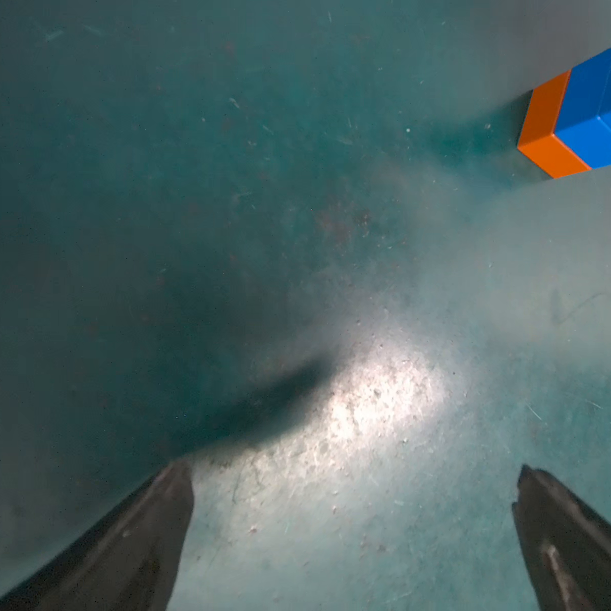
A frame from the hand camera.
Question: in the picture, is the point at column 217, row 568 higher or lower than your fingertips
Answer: lower

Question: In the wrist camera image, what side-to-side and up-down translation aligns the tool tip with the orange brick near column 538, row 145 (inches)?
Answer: 3.3 right; 3.0 up

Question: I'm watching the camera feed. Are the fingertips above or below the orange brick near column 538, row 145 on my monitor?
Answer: below

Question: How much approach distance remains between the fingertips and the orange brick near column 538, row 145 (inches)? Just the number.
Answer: 4.1

